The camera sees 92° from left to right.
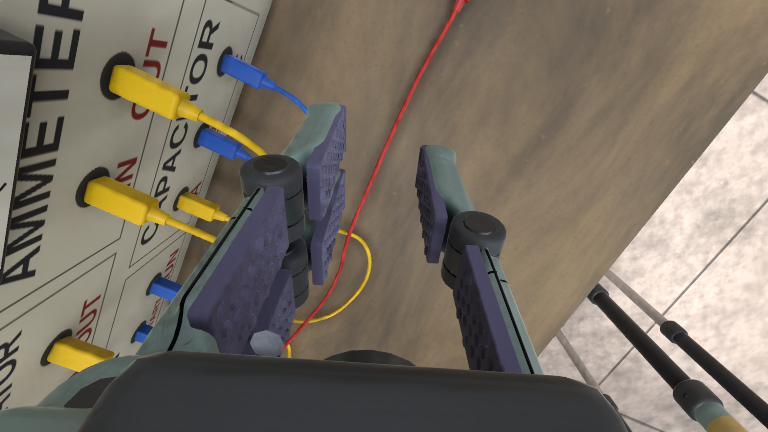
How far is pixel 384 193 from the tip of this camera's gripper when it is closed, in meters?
0.212

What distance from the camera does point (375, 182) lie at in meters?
0.340

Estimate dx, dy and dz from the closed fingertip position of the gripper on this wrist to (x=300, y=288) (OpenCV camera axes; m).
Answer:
(-0.023, 0.032, -0.023)

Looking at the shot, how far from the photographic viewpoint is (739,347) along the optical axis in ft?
4.723

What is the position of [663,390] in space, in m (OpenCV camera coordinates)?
(1.142, 0.713, 1.518)

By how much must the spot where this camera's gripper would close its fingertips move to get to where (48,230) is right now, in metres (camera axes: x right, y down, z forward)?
(-0.143, 0.017, 0.028)

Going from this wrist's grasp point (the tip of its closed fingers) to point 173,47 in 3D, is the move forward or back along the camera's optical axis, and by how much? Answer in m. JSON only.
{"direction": "forward", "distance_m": 0.056}

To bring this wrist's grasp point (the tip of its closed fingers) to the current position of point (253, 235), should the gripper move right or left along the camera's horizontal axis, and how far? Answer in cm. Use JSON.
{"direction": "left", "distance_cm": 2.4}

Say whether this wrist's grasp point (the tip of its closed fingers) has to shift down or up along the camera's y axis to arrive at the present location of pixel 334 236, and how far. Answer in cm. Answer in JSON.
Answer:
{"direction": "down", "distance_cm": 1.8}

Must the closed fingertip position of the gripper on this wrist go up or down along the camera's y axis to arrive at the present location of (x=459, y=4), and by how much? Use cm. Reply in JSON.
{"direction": "up", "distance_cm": 14.9}

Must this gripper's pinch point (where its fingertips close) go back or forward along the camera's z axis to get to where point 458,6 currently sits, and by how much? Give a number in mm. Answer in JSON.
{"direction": "forward", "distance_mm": 149}

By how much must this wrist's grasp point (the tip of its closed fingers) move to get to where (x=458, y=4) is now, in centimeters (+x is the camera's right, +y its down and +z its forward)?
(5.8, -14.9, 14.9)

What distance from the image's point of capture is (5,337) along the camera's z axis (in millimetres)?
164

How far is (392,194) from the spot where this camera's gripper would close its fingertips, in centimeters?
21.3

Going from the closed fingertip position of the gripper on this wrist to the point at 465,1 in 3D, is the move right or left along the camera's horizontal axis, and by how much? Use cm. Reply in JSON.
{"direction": "right", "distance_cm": 6.3}

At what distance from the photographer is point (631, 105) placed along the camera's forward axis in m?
0.316

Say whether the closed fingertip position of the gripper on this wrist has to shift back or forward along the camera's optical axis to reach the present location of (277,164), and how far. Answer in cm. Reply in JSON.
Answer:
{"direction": "back", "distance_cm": 4.1}
